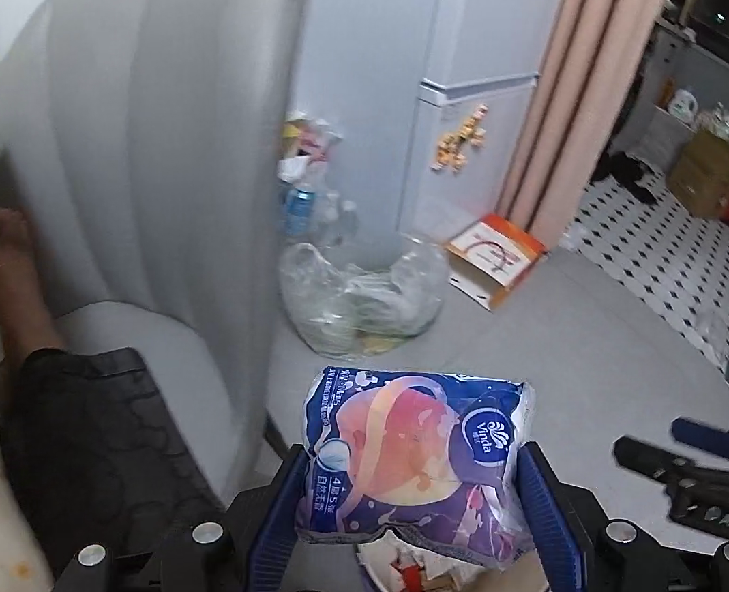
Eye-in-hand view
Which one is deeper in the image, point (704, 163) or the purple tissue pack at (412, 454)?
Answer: The farther one is point (704, 163).
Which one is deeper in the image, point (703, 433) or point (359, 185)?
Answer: The farther one is point (359, 185).
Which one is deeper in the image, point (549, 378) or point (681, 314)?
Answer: The farther one is point (681, 314).
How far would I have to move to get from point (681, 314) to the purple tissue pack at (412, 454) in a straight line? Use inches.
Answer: Looks like 62.3in.
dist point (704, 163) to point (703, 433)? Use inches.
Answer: 93.3in
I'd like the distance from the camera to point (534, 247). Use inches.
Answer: 46.3in from the camera.
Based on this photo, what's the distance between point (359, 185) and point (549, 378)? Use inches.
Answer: Looks like 27.3in.
